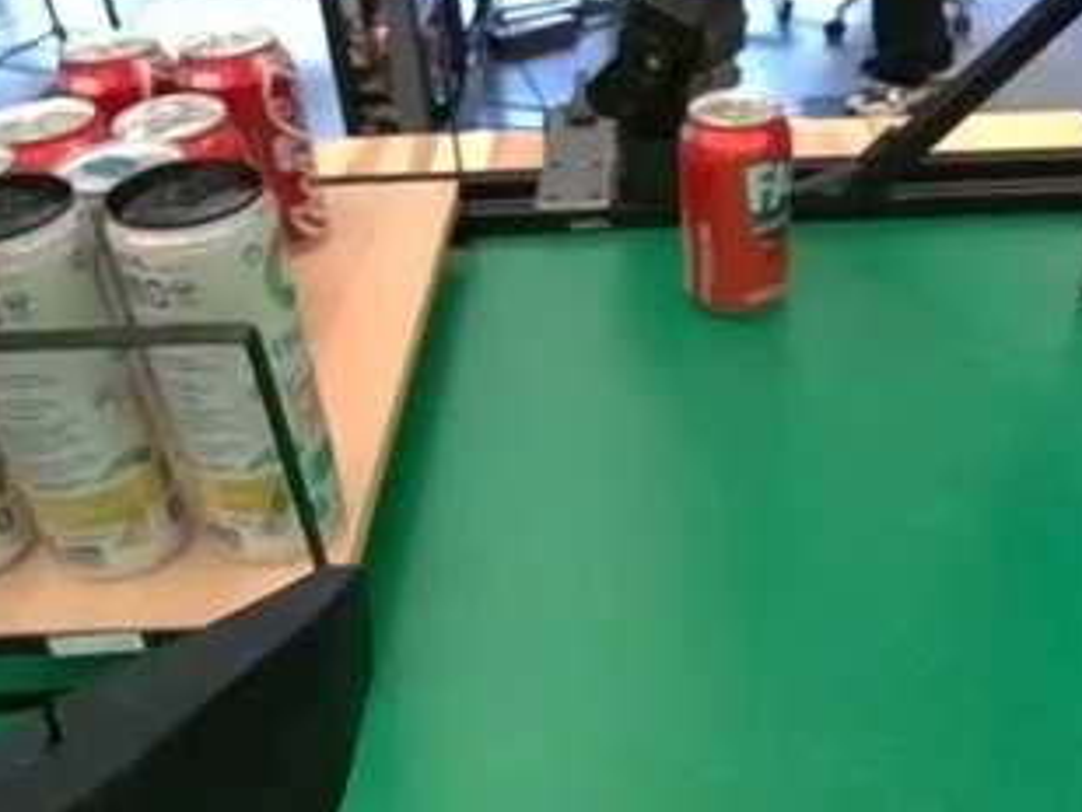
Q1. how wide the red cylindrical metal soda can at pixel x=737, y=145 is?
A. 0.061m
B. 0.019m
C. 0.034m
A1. A.

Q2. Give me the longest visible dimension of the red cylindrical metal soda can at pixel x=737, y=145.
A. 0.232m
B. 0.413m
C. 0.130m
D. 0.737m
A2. C.

